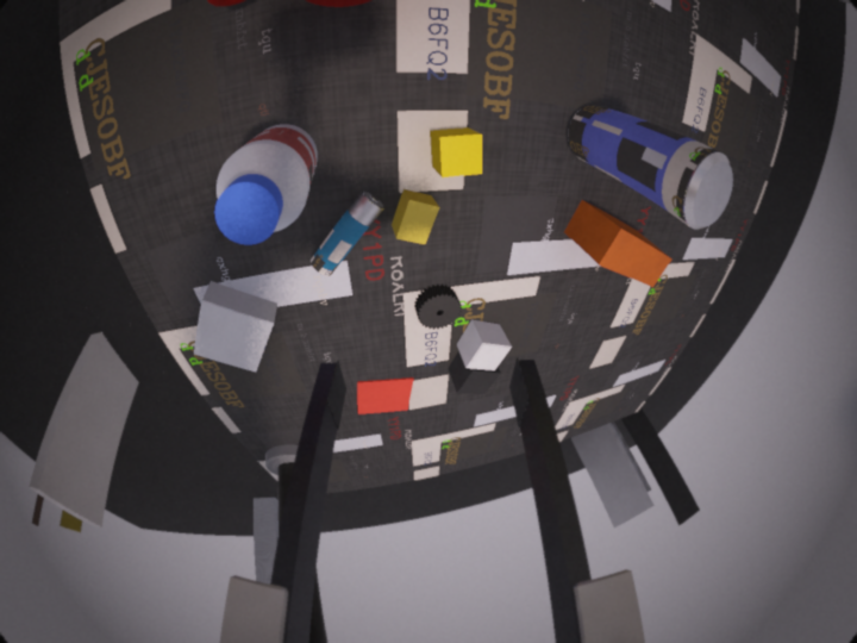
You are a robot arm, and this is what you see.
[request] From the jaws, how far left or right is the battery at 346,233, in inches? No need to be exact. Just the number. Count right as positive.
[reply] -2
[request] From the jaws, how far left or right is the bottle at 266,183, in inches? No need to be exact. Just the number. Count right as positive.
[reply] -3
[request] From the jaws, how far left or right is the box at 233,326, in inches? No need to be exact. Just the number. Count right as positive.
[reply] -6
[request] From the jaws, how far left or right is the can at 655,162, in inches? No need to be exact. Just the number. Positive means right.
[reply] 5
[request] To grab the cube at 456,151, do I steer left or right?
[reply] right
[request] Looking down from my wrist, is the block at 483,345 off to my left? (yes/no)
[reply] No
